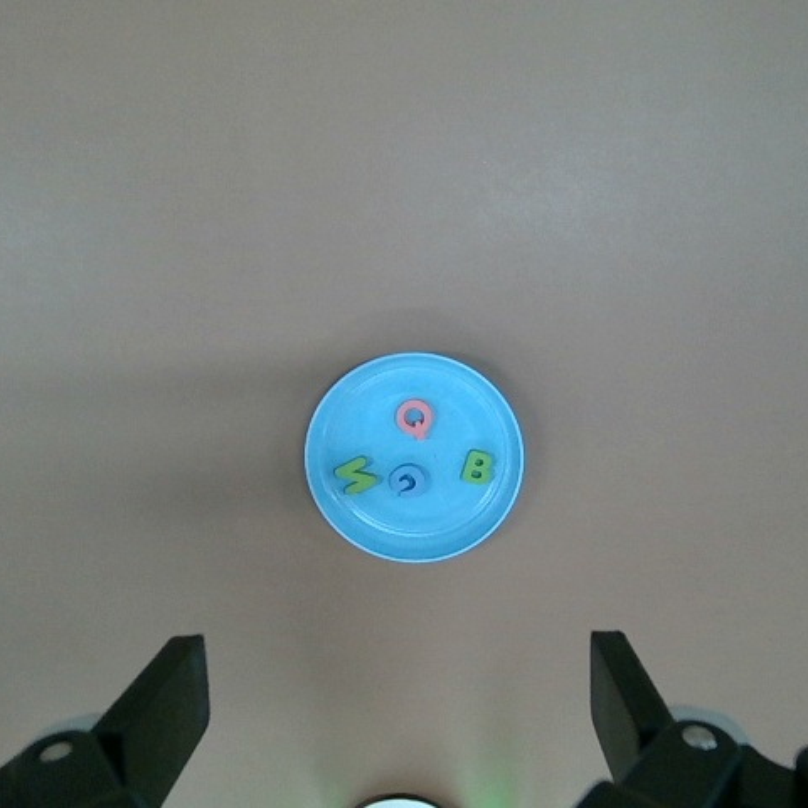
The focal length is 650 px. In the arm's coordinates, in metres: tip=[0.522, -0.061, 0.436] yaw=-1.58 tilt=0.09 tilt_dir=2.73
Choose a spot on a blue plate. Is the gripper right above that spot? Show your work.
Blue plate: at (413, 455)
Where the gripper would land: (441, 376)
Error right in the picture ≈ -0.027 m
Error up in the picture ≈ -0.075 m
Picture right, in the arm's axes = (cos(yaw), sin(yaw)) = (cos(-1.58), sin(-1.58)) = (-0.009, -1.000)
Picture up, in the arm's axes = (-sin(yaw), cos(yaw)) = (1.000, -0.009)
Move = error right × picture right + error up × picture up = -0.027 × (-0.009, -1.000) + (-0.075) × (1.000, -0.009) = (-0.075, 0.028) m
Target = tip + move = (0.522, -0.061) + (-0.075, 0.028) = (0.447, -0.033) m
Length of the move = √((-0.075)² + 0.028²) = 0.080 m
Lined up (within 0.02 m)? 0.080 ≥ 0.02, so no
